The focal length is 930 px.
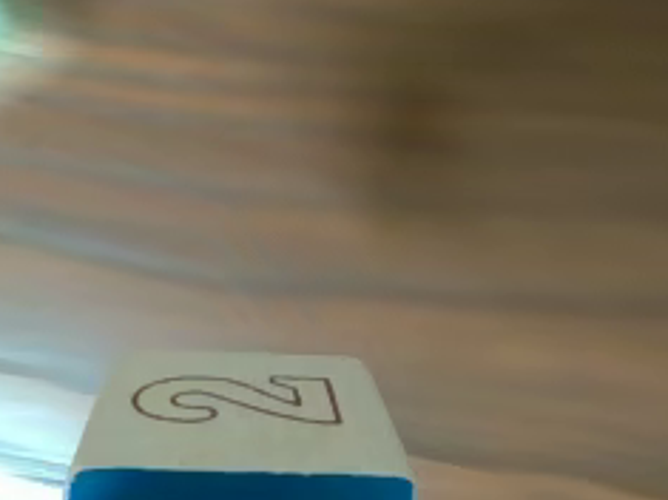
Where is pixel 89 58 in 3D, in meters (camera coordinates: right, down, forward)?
(-0.044, -0.034, 0.162)

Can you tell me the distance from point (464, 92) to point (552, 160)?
0.019m

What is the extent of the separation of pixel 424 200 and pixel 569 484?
58 millimetres

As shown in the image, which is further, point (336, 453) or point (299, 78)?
point (299, 78)

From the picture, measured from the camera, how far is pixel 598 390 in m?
0.171

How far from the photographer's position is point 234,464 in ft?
0.268

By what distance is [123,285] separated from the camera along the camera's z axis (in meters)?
0.167

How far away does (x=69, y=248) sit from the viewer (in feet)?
0.546

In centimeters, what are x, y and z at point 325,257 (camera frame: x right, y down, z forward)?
(-0.2, 0.1, 16.7)

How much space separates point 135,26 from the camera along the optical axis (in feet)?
0.531

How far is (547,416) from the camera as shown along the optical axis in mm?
171

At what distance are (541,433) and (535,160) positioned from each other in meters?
0.049

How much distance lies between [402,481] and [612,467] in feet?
0.332

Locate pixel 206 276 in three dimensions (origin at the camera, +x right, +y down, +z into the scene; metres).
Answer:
(-0.024, 0.005, 0.167)

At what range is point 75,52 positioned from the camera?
0.162 metres

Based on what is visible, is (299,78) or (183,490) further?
(299,78)

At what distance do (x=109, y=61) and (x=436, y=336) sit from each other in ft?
0.251

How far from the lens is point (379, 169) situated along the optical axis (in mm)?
165

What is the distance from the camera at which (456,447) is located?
0.172 metres

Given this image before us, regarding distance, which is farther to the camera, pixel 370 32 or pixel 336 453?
pixel 370 32

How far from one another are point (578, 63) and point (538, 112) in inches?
0.40
